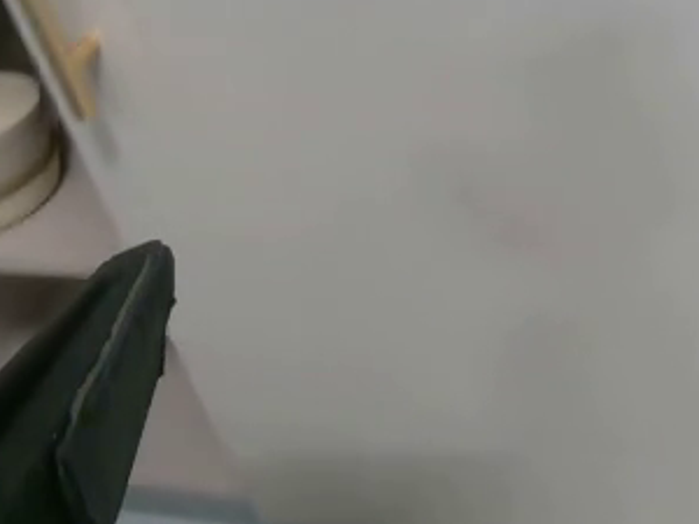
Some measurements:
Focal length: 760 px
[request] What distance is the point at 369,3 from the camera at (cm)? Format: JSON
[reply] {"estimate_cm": 34.4}
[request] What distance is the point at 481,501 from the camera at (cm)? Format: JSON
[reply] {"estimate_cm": 61.1}
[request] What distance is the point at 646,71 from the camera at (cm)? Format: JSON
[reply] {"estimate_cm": 33.4}
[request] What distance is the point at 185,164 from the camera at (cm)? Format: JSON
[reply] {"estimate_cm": 43.6}
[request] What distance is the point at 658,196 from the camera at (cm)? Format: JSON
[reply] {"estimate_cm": 37.6}
